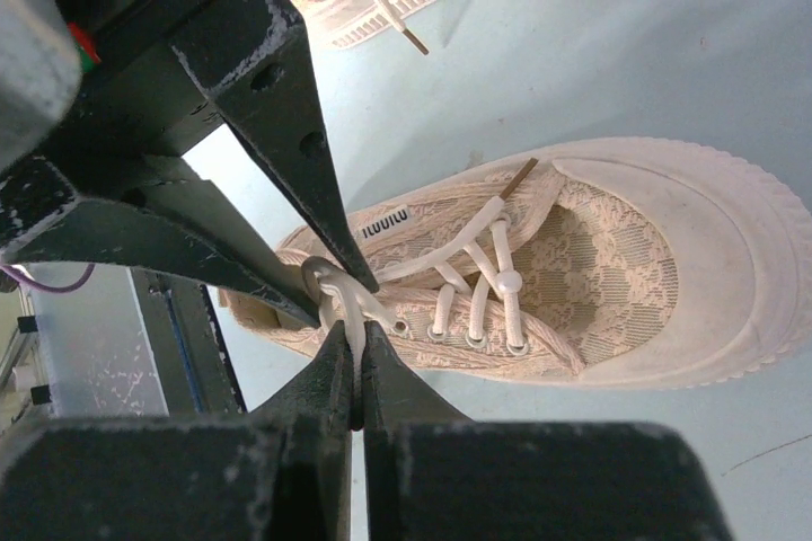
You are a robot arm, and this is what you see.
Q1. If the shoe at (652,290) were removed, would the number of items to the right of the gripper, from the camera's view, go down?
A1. Yes

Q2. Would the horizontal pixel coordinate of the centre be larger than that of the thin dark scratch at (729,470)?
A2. No

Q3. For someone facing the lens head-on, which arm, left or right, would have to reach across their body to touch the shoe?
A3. Right

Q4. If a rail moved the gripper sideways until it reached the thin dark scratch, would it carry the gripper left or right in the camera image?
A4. Right

